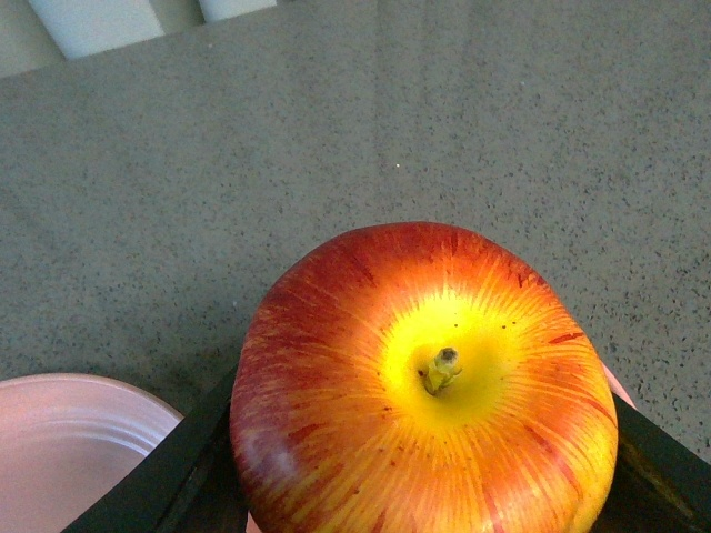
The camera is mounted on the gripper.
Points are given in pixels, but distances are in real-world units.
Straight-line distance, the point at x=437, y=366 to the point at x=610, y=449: 1in.
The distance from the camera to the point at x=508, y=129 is 13in.
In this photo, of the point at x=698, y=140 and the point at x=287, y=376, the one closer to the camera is the point at x=287, y=376.
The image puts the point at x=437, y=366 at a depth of 3in.
